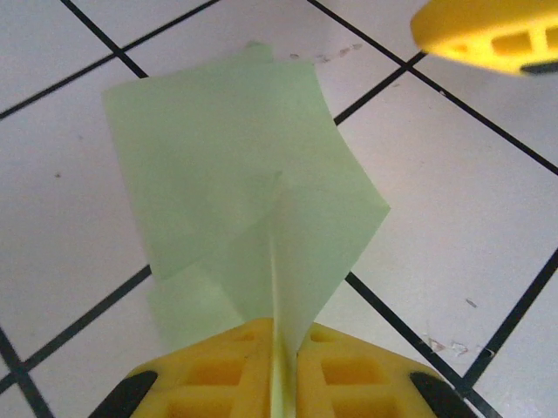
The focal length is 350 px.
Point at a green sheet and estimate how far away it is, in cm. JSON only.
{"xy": [258, 209], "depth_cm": 13.2}
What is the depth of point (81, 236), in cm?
12.7
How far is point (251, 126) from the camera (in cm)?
14.9
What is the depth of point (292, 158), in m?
0.142
